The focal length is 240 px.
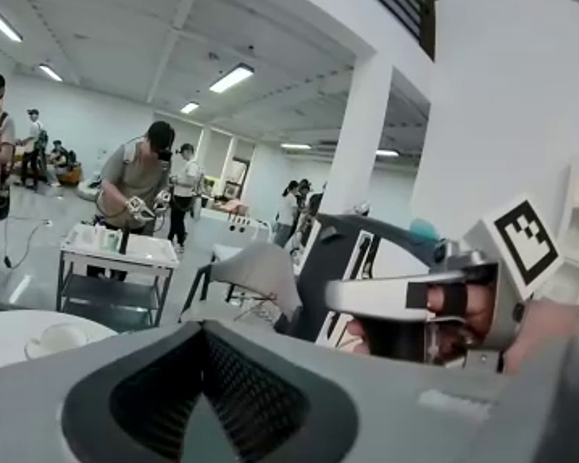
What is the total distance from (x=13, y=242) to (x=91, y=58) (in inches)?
133.98

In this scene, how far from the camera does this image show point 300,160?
5.574m

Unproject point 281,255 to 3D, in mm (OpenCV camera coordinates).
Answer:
(-40, 129, 1332)

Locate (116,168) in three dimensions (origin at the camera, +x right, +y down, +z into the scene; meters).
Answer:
(-1.118, -0.411, 1.298)

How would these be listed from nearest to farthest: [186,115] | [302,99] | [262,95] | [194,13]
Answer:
[194,13] < [302,99] < [262,95] < [186,115]

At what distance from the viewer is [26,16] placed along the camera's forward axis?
1149mm

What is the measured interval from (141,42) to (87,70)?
216.6cm

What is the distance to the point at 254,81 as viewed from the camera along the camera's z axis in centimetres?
334.7

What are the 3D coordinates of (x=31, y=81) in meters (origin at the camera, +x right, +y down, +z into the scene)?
(-4.814, -2.964, 2.429)

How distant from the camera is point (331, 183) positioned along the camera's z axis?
2021 millimetres

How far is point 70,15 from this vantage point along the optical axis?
141.3 centimetres

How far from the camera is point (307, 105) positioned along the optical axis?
398.7cm

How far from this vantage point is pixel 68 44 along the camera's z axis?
6.701 ft

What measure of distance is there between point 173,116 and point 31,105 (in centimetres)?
309.0

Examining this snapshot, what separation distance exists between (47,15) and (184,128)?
3366 millimetres

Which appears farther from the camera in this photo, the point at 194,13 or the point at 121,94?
the point at 121,94

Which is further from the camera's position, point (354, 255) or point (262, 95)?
point (262, 95)

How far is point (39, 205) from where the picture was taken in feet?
8.181

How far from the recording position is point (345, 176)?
6.322ft

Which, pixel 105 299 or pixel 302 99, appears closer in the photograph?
pixel 105 299

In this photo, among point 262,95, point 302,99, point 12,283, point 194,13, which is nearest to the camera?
point 12,283

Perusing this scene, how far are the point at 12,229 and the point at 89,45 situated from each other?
9.810 ft

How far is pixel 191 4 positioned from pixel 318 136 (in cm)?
392.4
